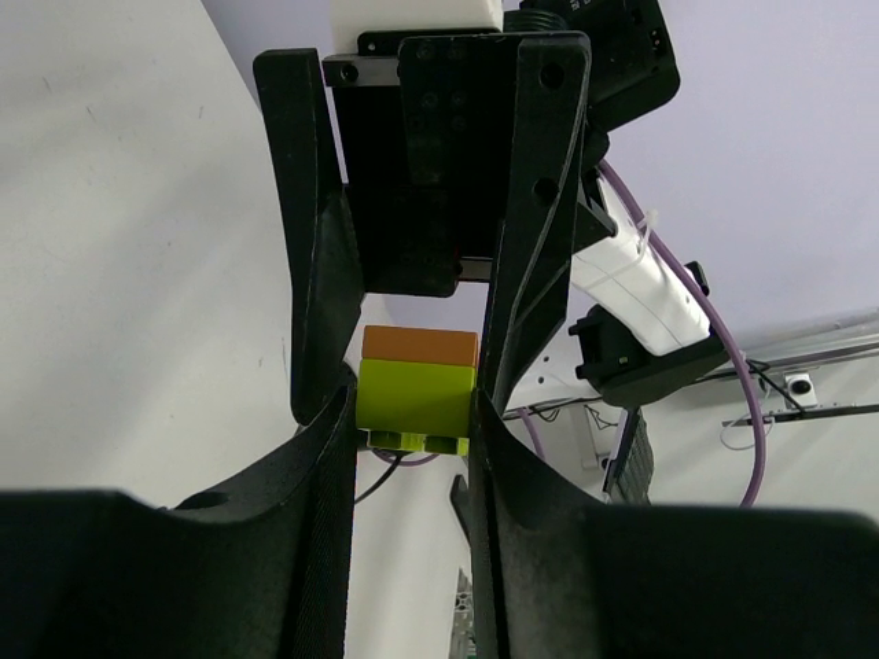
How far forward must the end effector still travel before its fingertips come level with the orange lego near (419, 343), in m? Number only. 0.008
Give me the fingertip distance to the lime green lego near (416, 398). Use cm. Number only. 1.0
